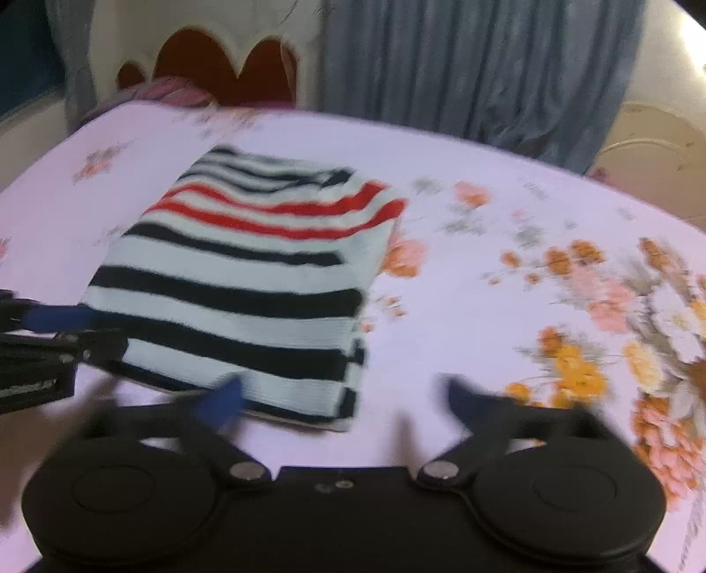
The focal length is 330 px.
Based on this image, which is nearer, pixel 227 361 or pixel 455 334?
pixel 227 361

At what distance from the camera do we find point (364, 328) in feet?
0.744

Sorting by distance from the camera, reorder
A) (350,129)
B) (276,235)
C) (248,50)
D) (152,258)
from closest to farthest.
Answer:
(152,258) < (276,235) < (350,129) < (248,50)

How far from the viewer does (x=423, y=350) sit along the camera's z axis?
21.6 cm

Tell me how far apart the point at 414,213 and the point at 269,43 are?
158.3 centimetres

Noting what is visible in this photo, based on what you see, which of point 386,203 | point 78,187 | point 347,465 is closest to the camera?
point 347,465

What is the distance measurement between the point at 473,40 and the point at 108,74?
87.41 inches

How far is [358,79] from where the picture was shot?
1.290m

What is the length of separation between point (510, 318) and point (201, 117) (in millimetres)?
621

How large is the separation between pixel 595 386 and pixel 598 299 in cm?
11.9

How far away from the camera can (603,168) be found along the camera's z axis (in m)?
1.229

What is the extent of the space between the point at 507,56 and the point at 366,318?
1504 mm

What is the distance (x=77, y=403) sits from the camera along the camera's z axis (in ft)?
0.509

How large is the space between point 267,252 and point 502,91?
4.917 feet

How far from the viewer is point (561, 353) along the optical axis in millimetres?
220

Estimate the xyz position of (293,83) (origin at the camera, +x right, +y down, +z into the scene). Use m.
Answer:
(-0.271, -1.097, 1.377)

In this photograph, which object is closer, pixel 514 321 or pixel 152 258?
pixel 152 258

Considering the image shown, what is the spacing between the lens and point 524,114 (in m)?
1.148

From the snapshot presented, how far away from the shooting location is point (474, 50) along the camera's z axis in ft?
3.460

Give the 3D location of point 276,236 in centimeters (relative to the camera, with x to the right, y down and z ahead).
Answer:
(-5.2, -4.7, 23.4)

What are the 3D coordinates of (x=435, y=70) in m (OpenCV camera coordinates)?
(0.399, -1.041, 1.173)

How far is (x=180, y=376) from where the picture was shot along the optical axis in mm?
162

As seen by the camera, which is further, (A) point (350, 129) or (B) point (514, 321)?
(A) point (350, 129)
